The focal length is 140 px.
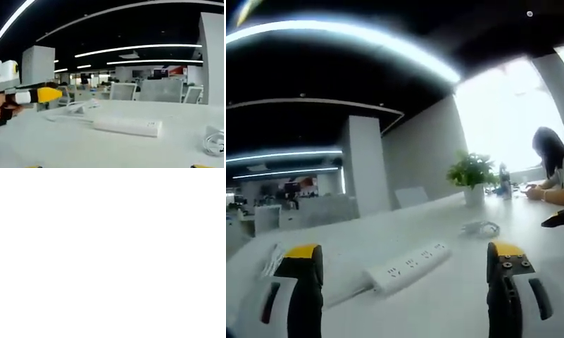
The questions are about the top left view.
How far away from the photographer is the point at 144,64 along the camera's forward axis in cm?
487.7

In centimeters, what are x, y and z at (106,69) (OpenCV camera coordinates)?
(-19.2, -50.2, 479.3)

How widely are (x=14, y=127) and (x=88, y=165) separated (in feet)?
1.242

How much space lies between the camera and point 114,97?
6.581 ft

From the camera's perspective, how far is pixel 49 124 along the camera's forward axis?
446 millimetres

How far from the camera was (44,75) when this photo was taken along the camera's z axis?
448.3 cm

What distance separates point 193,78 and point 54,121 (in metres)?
4.754

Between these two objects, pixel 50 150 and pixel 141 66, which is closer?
pixel 50 150

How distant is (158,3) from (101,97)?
89.15 inches

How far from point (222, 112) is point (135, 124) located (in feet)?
2.080

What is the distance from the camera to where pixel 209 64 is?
2.066 metres

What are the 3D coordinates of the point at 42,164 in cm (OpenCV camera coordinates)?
(-12.5, 13.6, 18.6)

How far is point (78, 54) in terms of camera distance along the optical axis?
5.133 meters

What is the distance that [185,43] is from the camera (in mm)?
3865

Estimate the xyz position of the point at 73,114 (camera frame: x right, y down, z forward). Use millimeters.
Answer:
(-180, 140, 609)

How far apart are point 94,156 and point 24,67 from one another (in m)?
5.445

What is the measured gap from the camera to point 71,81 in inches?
195.75

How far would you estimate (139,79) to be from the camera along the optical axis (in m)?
4.804

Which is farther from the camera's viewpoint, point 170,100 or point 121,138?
point 170,100

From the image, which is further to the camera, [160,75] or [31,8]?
[160,75]

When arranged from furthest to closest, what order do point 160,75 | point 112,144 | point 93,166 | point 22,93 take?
point 160,75, point 112,144, point 22,93, point 93,166

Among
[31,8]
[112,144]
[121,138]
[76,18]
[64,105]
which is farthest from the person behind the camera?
[64,105]

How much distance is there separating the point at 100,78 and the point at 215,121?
176.24 inches
